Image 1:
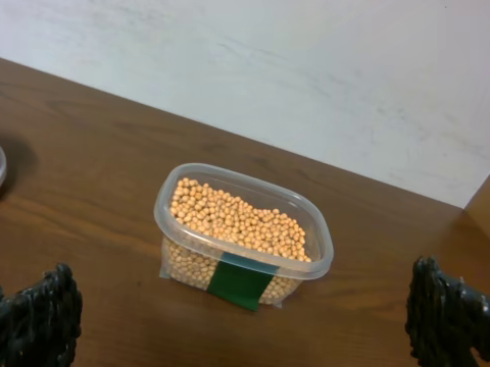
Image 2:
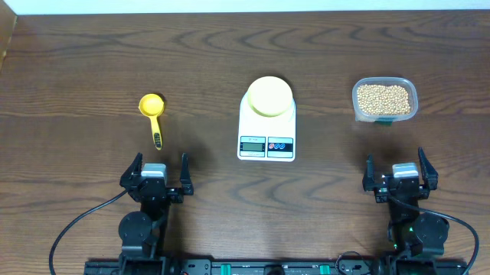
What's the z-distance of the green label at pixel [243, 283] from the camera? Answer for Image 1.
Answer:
Seen from the camera, the green label at pixel [243, 283] lies at a depth of 278 millimeters.
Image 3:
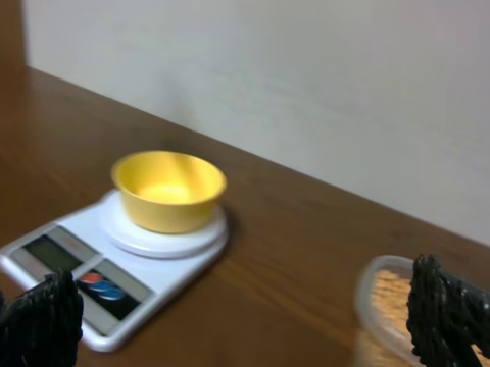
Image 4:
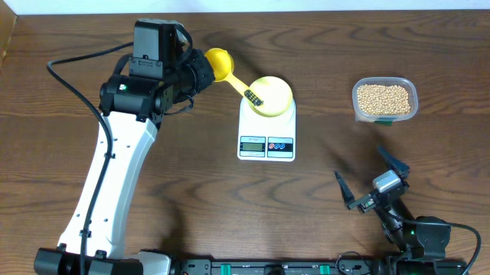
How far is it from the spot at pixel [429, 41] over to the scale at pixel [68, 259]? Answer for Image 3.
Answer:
The estimated distance from the scale at pixel [68, 259] to the spot at pixel [429, 41] is 569 millimeters.
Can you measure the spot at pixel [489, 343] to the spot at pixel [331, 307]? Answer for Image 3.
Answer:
distance from the spot at pixel [489, 343] to the spot at pixel [331, 307] is roughly 305 millimeters
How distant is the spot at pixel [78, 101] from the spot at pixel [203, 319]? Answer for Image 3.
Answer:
Straight-line distance, the spot at pixel [203, 319] to the spot at pixel [78, 101]: 673 millimeters.
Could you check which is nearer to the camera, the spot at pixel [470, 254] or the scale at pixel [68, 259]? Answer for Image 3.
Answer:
The spot at pixel [470, 254] and the scale at pixel [68, 259] differ in depth, and the closer of them is the scale at pixel [68, 259].
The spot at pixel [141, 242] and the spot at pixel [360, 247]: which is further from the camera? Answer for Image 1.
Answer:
From the camera's viewpoint, the farther of the spot at pixel [141, 242] and the spot at pixel [360, 247] is the spot at pixel [360, 247].
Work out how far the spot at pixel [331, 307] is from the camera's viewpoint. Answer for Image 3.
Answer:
The spot at pixel [331, 307] is at a depth of 348 millimeters.
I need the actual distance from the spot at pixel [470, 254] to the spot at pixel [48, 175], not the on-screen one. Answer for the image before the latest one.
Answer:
As the crow flies, the spot at pixel [470, 254] to the spot at pixel [48, 175] is 630 millimeters.
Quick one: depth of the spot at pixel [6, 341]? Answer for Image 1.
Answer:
Relative to the camera, the spot at pixel [6, 341] sits at a depth of 68 millimeters.
